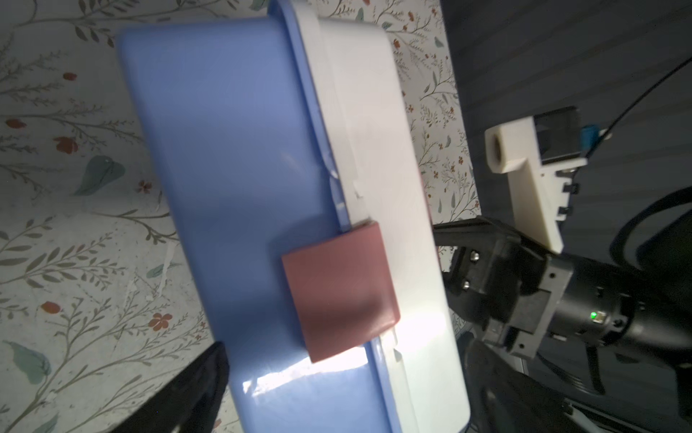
Operator: does the spot at [103, 350] sit closer to the lens than the spot at [322, 36] does
Yes or no?
Robot: no
Operator: Which is at a greater distance from the camera, the spot at [511, 173] or the spot at [198, 408]?
Robot: It would be the spot at [511, 173].
Operator: Roughly how far is the spot at [290, 155] from the spot at [505, 418] in the actual scene, in cm?
Robot: Best guess: 11.0 centimeters.
Operator: Tell me the distance from the viewpoint to the spot at [290, 155]. In cm, please.
Robot: The depth is 9.6 centimeters.
Operator: From where the camera stands, is the spot at [505, 418] or the spot at [603, 163] closer?
Robot: The spot at [505, 418] sits closer.
